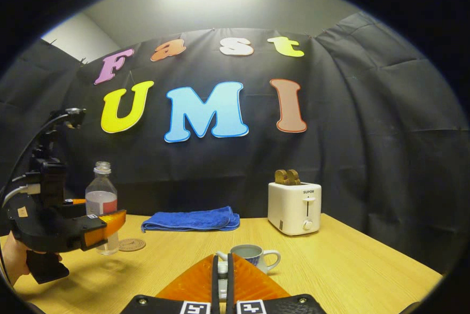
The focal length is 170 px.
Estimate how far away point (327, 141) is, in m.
0.665
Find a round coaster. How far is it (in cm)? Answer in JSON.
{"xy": [131, 245], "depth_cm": 40.3}
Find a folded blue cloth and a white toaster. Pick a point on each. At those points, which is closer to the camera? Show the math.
Folded blue cloth: at (192, 220), depth ≈ 59.4 cm
White toaster: at (294, 207), depth ≈ 45.0 cm
Depths: 45.0 < 59.4
Closer to the camera: white toaster
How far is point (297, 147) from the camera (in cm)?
67.3
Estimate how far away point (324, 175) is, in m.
0.674
